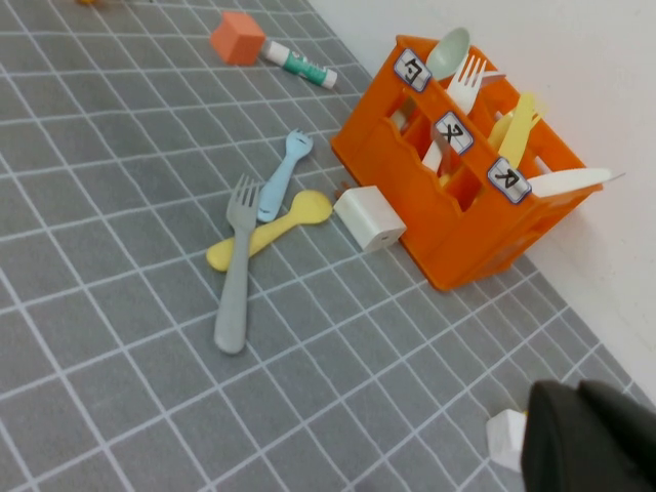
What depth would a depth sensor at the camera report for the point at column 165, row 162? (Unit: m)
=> 0.485
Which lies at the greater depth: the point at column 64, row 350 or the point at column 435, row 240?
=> point at column 435, row 240
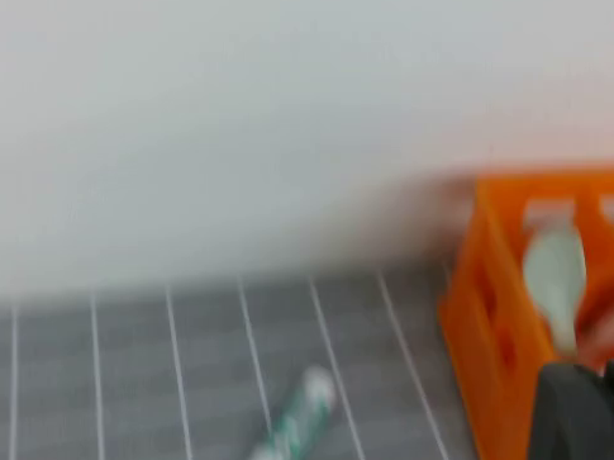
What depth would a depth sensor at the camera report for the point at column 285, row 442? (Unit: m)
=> 0.447
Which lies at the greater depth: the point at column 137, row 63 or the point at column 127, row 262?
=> point at column 127, row 262
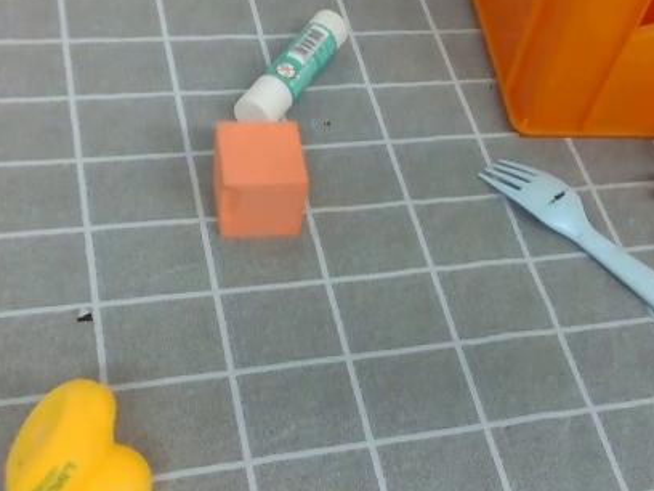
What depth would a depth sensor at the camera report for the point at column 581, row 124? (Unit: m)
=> 0.499
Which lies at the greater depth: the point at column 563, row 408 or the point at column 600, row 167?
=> point at column 600, row 167
